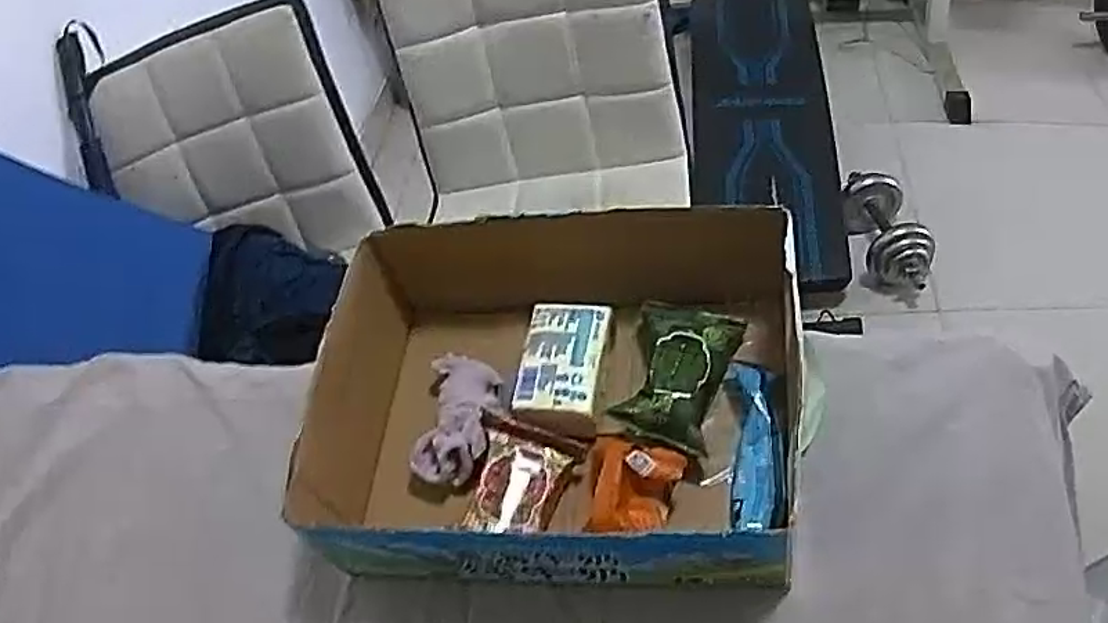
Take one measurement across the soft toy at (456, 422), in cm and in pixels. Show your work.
True size ≈ 9.7 cm
Opposite edges: (442, 485), (472, 357)
Size in pixels = √((472 − 442)² + (485 − 357)²) = 131 px
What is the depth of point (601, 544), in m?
0.483
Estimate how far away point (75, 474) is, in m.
0.644
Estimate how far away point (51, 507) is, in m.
0.625
